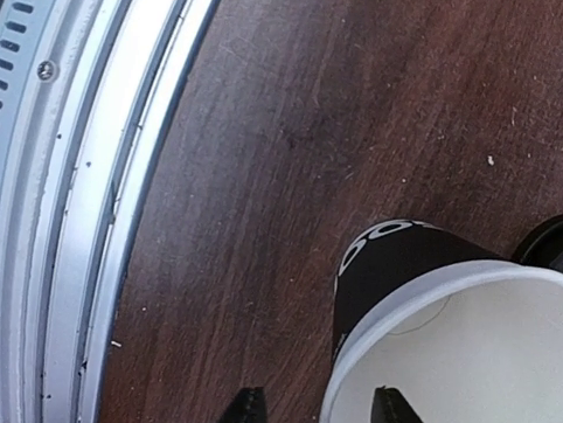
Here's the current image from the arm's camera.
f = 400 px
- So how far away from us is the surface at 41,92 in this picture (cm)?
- about 18.0 cm
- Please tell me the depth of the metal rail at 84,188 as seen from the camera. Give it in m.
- about 0.191 m
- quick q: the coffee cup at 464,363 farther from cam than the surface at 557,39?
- no
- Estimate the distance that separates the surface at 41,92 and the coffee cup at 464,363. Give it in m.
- about 0.238 m
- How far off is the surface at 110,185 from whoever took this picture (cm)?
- about 19.0 cm
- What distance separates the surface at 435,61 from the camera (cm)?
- about 17.1 cm
